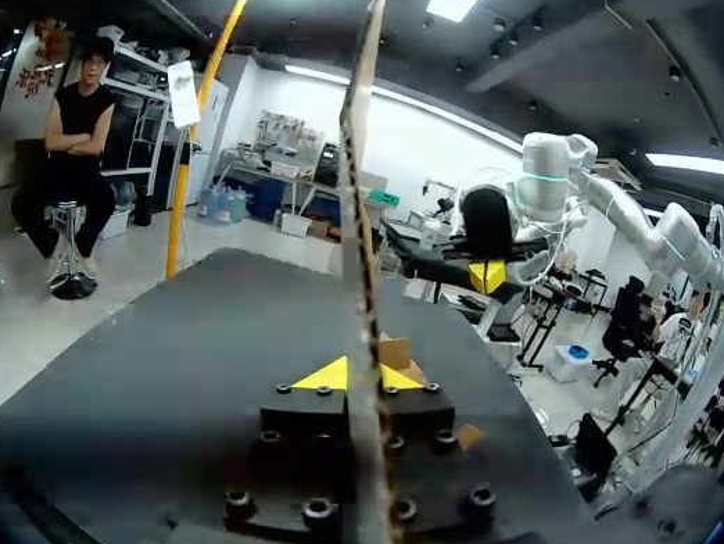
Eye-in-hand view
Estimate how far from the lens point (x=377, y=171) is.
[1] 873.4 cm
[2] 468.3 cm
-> 2
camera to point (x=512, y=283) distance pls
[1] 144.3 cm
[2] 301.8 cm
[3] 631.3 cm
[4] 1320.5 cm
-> 1
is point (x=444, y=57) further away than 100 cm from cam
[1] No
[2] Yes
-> 2
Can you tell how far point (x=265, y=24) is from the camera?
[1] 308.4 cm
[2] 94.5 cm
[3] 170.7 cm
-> 1
